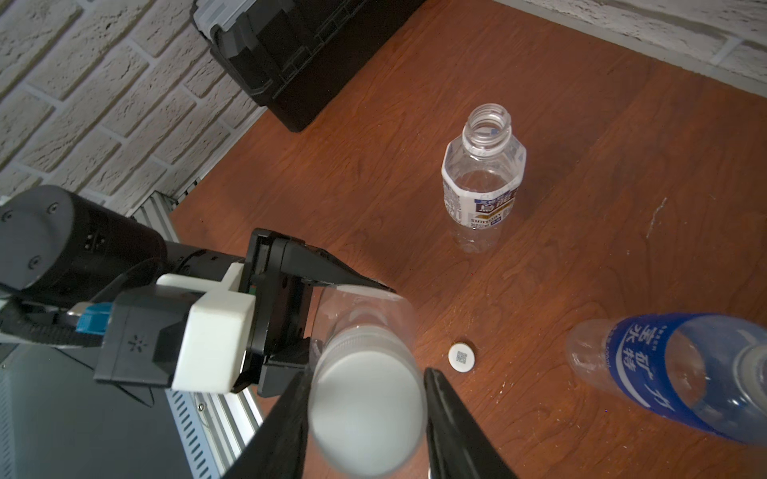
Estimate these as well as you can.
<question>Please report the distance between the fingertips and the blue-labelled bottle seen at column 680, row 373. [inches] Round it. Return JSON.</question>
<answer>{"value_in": 7}</answer>
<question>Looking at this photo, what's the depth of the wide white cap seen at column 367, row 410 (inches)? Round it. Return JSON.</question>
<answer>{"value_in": 3}</answer>
